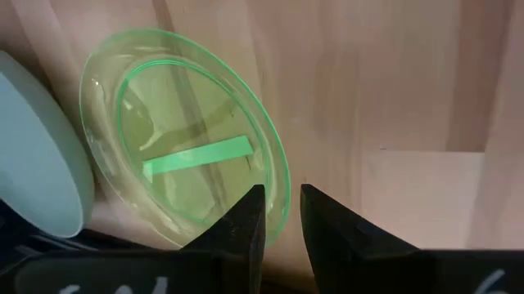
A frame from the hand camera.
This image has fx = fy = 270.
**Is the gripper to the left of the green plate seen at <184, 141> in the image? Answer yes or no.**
no

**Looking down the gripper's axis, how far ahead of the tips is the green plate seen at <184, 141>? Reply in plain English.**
Measured along the approach axis, the fingertips are short of the green plate seen at <184, 141> by 2.9 inches.

